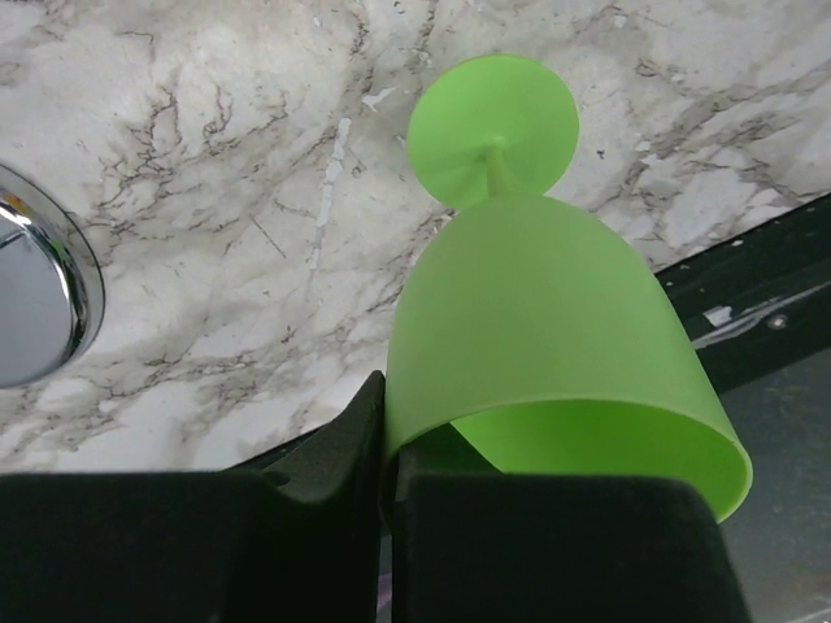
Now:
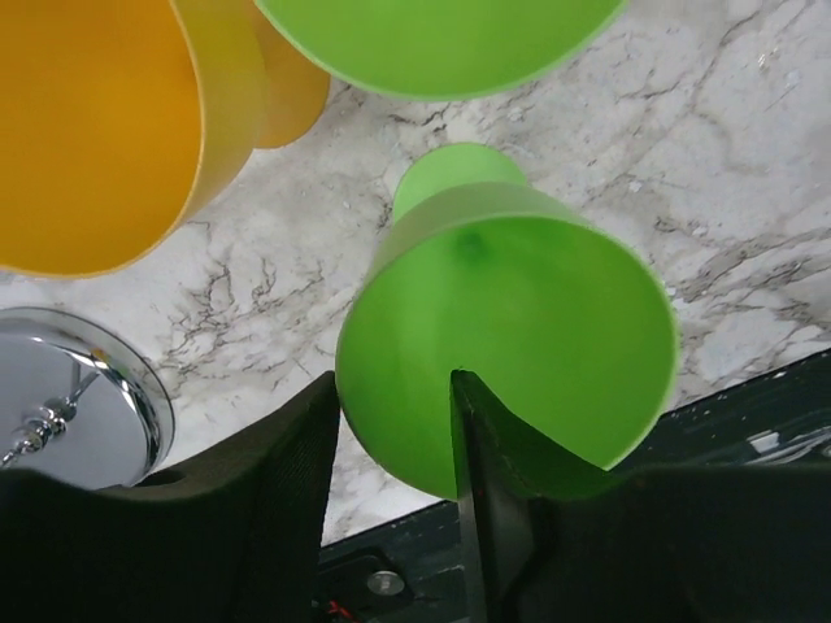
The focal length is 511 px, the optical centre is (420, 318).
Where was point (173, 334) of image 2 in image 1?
[105, 181]
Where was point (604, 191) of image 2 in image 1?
[589, 24]
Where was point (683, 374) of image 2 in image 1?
[651, 240]
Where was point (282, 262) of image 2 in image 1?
[240, 92]
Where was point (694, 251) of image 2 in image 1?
[670, 100]
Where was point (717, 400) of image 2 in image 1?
[680, 269]
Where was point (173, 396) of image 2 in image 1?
[104, 263]
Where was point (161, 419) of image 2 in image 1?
[89, 294]
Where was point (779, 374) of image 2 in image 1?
[737, 242]
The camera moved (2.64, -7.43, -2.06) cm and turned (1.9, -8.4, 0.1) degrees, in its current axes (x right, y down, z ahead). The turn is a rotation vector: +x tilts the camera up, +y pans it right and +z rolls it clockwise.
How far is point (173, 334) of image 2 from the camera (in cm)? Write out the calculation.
Same point in image 1: (105, 181)
Lens distortion: small
Without the rotation = (105, 181) rotated by (-1.9, 8.4, -0.1) degrees = (202, 209)
Parallax in y = 209 - 334 = -125 px
Pixels from centre = 209 - 318 = -109 px
Depth = (focal length * move down - pixels from centre * move ahead) / parallax = (511 * (-7.43) - (-109) * (-2.06)) / (-125) = (-3796.73 - 224.54) / (-125) = -4021.27 / (-125) = 32.2 cm
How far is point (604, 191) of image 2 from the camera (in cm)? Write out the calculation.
Same point in image 1: (589, 24)
Lens distortion: small
Without the rotation = (589, 24) rotated by (-1.9, 8.4, -0.1) degrees = (672, 29)
Parallax in y = 29 - 191 = -162 px
Pixels from centre = 29 - 318 = -289 px
Depth = (focal length * move down - pixels from centre * move ahead) / parallax = (511 * (-7.43) - (-289) * (-2.06)) / (-162) = (-3796.73 - 595.34) / (-162) = -4392.07 / (-162) = 27.1 cm
